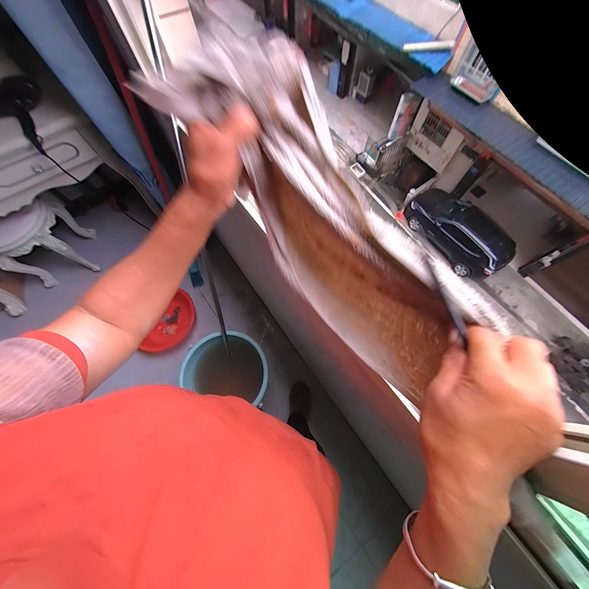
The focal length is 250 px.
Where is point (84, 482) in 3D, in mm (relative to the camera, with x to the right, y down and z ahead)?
(-144, 129, 170)

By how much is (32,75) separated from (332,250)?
4.955 feet

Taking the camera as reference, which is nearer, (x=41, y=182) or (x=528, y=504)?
(x=528, y=504)

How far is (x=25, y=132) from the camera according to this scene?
85.5 cm

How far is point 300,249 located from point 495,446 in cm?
26.2

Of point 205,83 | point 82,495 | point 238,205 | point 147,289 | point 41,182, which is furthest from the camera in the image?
point 41,182

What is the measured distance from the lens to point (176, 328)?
134.9 cm

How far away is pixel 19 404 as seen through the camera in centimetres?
19.7

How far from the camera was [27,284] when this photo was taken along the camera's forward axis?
1.403 meters

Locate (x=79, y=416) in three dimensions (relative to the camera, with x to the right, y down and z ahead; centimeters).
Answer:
(-18.3, 10.4, 21.1)

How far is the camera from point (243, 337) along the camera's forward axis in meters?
1.007

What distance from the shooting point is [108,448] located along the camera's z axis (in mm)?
196

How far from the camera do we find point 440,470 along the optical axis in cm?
18.0

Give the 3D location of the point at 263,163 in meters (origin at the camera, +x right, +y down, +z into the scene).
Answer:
(-0.035, -0.148, 0.280)

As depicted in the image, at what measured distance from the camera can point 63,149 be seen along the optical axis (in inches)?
37.00

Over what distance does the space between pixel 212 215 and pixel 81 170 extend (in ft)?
3.723

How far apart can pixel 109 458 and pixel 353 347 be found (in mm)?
250

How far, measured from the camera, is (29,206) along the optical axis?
3.380 feet

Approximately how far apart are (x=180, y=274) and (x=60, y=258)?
5.560 ft

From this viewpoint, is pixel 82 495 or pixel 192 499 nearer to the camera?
pixel 82 495

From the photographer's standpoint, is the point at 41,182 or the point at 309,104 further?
the point at 41,182

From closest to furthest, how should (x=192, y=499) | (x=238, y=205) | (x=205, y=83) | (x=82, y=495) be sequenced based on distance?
(x=82, y=495)
(x=192, y=499)
(x=205, y=83)
(x=238, y=205)

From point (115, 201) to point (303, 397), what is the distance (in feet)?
5.389
